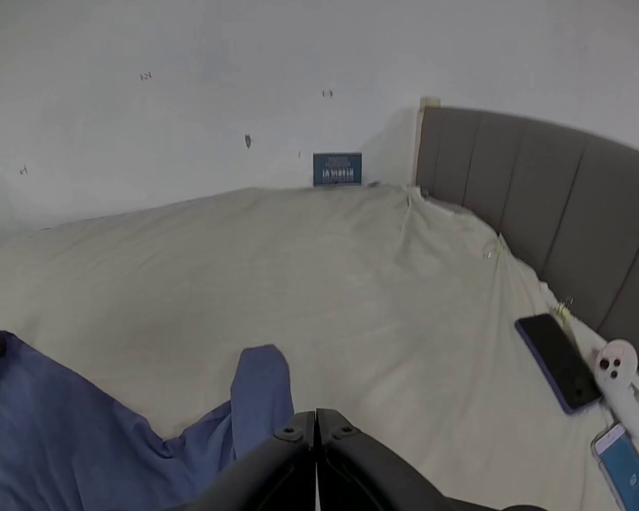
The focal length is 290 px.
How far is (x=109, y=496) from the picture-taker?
0.526 ft

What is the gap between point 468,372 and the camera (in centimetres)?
29.5

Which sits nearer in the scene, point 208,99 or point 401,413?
point 401,413

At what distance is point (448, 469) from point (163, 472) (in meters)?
0.266

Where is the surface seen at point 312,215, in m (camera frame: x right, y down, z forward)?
(-0.018, -0.099, 0.718)

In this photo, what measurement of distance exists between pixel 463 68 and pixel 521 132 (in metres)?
0.660

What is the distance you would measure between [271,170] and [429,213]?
566 millimetres

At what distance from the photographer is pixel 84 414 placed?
0.228m

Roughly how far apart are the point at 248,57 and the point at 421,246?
0.802 m

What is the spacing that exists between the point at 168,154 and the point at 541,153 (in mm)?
1053

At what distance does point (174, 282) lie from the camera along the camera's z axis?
0.469 m

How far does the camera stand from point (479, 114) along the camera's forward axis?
59.7 centimetres

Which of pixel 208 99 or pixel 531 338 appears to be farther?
pixel 208 99

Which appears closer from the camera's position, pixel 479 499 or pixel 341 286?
pixel 479 499

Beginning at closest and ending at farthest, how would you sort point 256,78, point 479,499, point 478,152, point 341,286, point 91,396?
point 479,499
point 91,396
point 341,286
point 478,152
point 256,78

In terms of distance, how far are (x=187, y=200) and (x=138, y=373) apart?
807mm

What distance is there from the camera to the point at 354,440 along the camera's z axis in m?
0.074

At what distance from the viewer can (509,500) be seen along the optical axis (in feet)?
0.529

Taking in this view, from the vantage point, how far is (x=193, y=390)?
11.18 inches

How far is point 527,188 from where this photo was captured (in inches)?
18.28

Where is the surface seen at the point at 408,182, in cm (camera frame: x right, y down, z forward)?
(34.6, -29.0, 108.9)

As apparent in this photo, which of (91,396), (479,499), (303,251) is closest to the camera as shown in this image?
(479,499)

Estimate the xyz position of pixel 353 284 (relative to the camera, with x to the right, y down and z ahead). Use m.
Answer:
(0.054, 0.045, 0.453)
